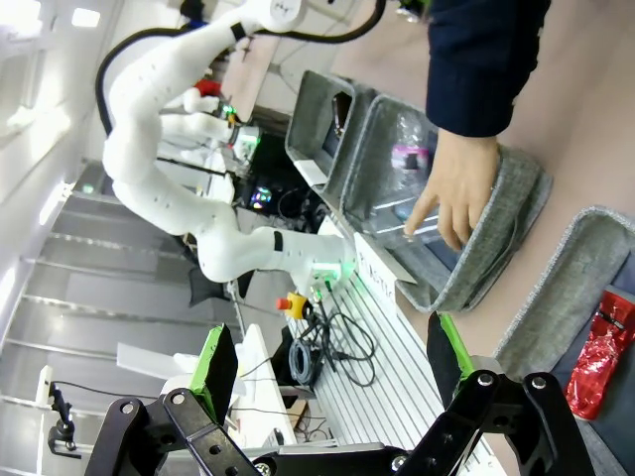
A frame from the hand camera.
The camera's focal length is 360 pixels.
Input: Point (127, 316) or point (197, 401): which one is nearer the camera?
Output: Point (197, 401)
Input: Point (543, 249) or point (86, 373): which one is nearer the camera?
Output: Point (543, 249)
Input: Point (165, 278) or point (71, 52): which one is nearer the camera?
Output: Point (71, 52)
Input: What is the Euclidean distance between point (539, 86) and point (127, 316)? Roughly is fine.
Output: 13 feet
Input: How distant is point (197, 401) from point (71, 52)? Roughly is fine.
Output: 14 feet
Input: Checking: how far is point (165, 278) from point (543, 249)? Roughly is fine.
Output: 15 feet
